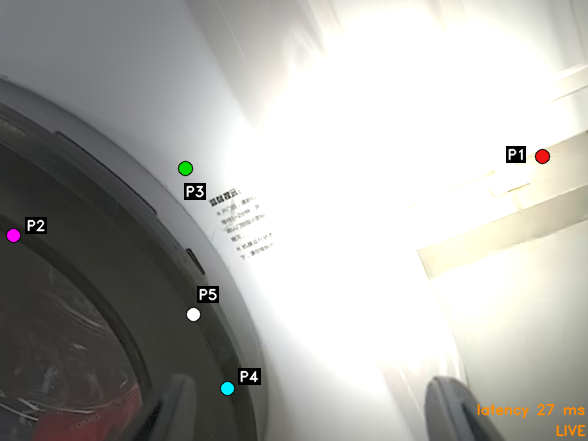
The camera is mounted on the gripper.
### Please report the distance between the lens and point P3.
about 361 mm

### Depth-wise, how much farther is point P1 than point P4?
about 814 mm

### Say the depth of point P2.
about 369 mm

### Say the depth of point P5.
about 345 mm

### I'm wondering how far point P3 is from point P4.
about 141 mm

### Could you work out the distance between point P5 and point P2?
about 130 mm

